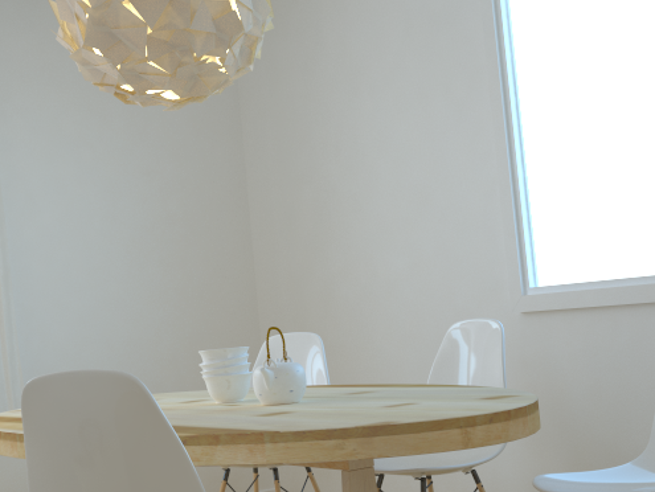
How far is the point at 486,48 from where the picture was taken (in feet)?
15.4

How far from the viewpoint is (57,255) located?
553 cm

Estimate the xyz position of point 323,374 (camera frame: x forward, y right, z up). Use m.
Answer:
(4.38, -0.02, -0.48)

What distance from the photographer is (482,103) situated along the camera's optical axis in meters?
4.78

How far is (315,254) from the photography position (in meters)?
5.74

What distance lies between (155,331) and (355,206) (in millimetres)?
1201

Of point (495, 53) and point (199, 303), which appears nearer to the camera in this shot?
point (495, 53)

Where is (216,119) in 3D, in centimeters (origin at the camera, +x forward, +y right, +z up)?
(614, -58, 66)

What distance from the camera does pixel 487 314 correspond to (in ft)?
15.8

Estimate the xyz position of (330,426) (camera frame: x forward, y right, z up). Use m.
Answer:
(2.42, 0.00, -0.37)

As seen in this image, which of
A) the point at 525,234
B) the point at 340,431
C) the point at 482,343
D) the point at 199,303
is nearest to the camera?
the point at 340,431

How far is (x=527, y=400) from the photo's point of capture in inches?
105

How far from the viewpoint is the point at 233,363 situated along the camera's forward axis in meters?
3.39

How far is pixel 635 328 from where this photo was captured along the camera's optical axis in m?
4.21

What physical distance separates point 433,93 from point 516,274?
0.91 metres

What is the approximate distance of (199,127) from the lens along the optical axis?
6069mm

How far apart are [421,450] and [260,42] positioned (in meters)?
1.50

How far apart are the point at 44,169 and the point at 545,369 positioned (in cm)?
254

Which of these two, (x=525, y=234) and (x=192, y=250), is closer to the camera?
(x=525, y=234)

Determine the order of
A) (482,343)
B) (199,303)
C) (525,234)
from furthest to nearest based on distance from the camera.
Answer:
(199,303)
(525,234)
(482,343)

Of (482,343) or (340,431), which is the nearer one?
(340,431)

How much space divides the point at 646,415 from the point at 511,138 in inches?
46.4

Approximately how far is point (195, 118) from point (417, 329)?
5.73 ft
